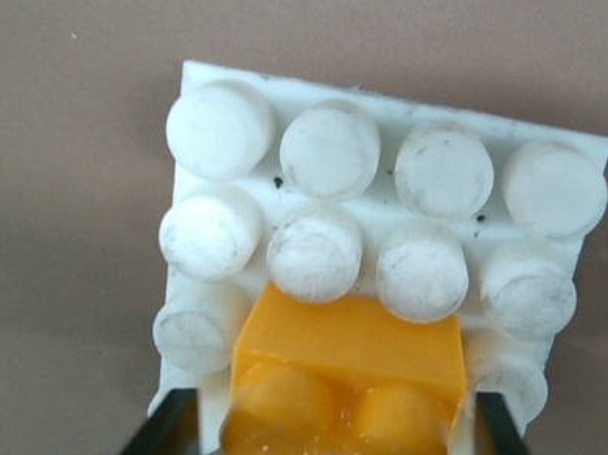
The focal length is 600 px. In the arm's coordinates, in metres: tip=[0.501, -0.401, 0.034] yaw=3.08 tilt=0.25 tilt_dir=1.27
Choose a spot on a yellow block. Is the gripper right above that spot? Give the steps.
Yellow block: at (347, 407)
Where the gripper would land: (337, 415)
Gap right in the picture ≈ 0.004 m
Gap up in the picture ≈ 0.006 m
Picture right, in the arm's axes = (cos(yaw), sin(yaw)) = (cos(3.08), sin(3.08)) = (-0.998, 0.062)
Picture up, in the arm's axes = (-sin(yaw), cos(yaw)) = (-0.062, -0.998)
Move = gap right × picture right + gap up × picture up = 0.004 × (-0.998, 0.062) + 0.006 × (-0.062, -0.998) = (-0.004, -0.006) m
Goal = tip + move = (0.501, -0.401) + (-0.004, -0.006) = (0.497, -0.407) m
Length of the move = √((-0.004)² + (-0.006)²) = 0.007 m
Lined up (within 0.02 m)? 0.007 < 0.02, so yes
